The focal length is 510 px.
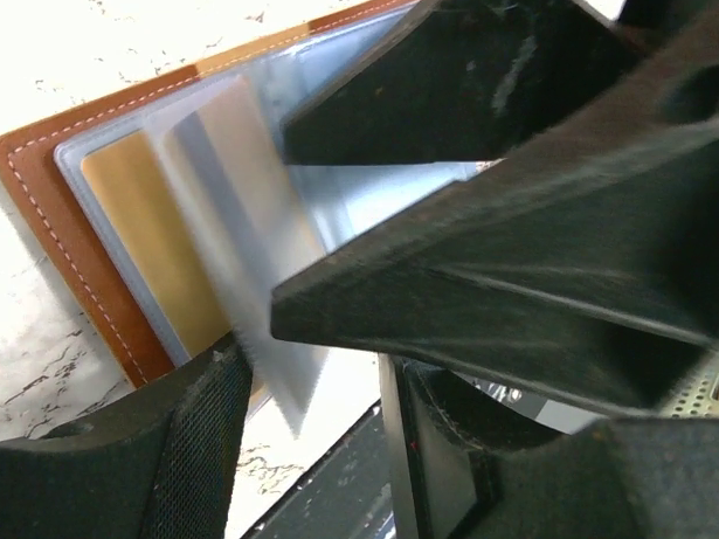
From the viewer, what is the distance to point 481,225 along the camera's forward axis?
86 millimetres

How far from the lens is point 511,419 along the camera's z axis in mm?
80

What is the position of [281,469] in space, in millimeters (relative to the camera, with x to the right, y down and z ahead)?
(-29, 74, 185)

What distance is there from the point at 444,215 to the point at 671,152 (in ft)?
0.110

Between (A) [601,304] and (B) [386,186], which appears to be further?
(B) [386,186]

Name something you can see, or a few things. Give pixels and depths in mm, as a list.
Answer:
- brown card holder (61, 241): 114 mm
- gold credit card (138, 241): 125 mm

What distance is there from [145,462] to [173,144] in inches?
3.40

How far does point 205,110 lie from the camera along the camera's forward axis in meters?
0.133

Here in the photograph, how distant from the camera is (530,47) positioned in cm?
14.1

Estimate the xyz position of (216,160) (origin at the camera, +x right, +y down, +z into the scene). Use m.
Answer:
(-0.039, -0.030, 0.136)

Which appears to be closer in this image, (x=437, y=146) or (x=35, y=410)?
(x=35, y=410)

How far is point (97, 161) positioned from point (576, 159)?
10.1 centimetres

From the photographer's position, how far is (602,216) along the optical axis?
8.7 centimetres

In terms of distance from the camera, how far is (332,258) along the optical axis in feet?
0.317

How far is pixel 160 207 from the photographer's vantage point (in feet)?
0.421

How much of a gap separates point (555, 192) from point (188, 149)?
9.2 centimetres

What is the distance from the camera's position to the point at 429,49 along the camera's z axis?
138mm

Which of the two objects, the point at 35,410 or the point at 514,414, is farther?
the point at 35,410
